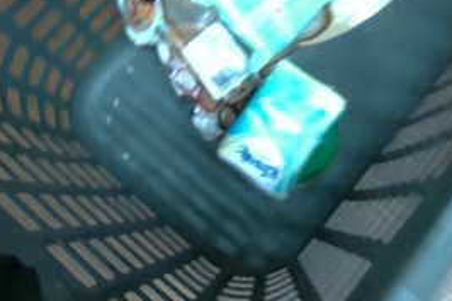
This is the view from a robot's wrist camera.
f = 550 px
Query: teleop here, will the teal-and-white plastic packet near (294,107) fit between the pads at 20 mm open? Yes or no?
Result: no
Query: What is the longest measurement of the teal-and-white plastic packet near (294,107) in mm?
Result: 75 mm
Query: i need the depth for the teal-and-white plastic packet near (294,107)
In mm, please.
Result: 349 mm
